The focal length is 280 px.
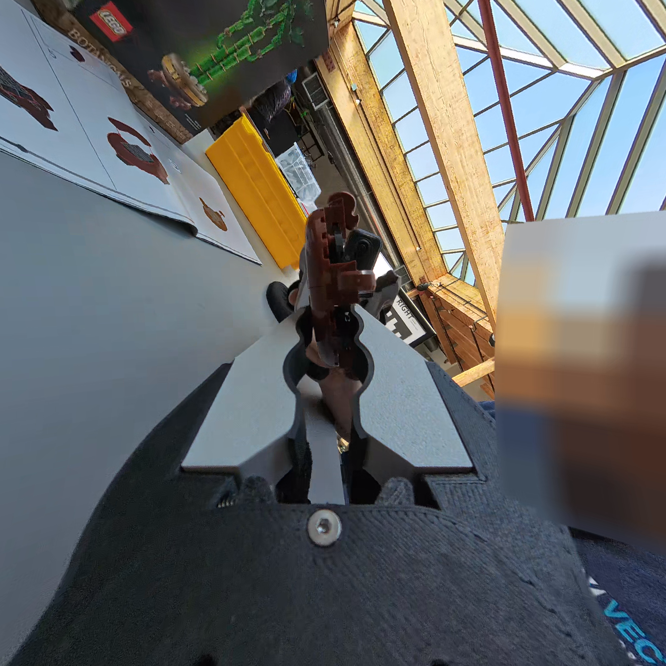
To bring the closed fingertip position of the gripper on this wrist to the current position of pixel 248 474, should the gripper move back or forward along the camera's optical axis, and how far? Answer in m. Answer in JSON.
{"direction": "back", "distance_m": 0.089}

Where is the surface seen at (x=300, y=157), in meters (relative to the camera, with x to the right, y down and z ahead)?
(-0.221, -1.195, 1.901)

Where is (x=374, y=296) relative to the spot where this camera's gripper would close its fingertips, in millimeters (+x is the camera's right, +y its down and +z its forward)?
(37, -18, 95)

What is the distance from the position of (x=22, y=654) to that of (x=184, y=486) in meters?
0.03

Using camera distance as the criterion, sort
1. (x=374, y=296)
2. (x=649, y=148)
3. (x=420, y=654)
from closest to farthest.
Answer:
(x=420, y=654) < (x=374, y=296) < (x=649, y=148)

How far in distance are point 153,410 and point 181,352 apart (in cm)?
5.2

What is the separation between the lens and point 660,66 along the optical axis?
4.05 metres

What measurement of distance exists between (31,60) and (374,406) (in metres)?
0.34

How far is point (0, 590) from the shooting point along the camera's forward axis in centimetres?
7.7

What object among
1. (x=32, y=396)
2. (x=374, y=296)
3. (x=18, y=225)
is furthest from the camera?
(x=374, y=296)

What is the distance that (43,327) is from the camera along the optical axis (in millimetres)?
121

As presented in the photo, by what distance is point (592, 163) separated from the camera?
499.1 centimetres

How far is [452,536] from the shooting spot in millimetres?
49

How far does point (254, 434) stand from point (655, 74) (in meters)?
7.33

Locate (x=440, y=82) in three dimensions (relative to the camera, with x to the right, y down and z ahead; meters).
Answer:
(1.424, -3.309, 3.694)

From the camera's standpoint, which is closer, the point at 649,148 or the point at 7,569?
the point at 7,569

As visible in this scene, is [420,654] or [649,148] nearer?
[420,654]

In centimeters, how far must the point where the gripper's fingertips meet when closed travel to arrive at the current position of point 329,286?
3.8

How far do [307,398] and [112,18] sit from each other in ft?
1.43

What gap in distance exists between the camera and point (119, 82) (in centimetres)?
28.6

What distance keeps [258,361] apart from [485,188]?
5.32 metres

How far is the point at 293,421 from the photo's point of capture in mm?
74

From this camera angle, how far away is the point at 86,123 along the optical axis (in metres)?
0.22

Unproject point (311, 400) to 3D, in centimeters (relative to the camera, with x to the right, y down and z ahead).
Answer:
(-3.0, 9.4, 38.6)

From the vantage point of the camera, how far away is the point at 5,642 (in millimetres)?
74

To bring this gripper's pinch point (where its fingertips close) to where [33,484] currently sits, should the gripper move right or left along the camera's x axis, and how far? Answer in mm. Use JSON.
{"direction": "left", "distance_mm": 100}
